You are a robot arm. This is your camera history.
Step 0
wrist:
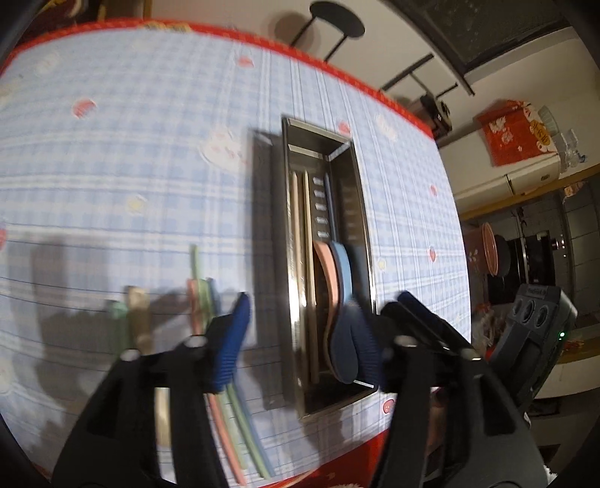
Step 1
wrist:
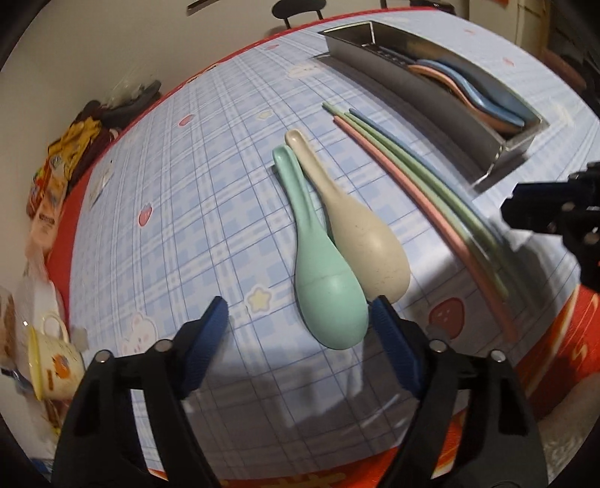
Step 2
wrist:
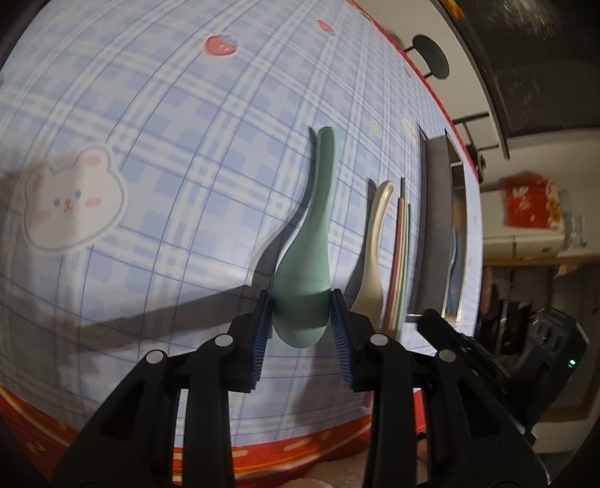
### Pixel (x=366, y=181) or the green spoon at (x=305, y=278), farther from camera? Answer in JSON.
{"result": "pixel (x=366, y=181)"}

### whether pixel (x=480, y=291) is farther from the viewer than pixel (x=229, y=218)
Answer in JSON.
{"result": true}

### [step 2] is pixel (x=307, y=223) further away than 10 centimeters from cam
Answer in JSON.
{"result": true}

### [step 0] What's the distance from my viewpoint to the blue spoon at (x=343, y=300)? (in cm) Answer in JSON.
{"result_cm": 21.5}

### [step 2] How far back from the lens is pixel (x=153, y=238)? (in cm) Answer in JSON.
{"result_cm": 9.7}

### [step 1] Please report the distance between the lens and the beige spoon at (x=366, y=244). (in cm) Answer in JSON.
{"result_cm": 12.4}

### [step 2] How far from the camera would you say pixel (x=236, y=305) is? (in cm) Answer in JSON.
{"result_cm": 12.2}

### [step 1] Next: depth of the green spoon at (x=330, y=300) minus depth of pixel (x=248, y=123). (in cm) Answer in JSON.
{"result_cm": -10.8}

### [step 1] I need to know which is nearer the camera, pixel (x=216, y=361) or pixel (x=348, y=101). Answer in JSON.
{"result": "pixel (x=216, y=361)"}

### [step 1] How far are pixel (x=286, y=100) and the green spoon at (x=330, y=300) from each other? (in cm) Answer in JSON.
{"result_cm": 21.6}

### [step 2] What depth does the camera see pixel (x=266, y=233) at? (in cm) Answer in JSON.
{"result_cm": 13.6}

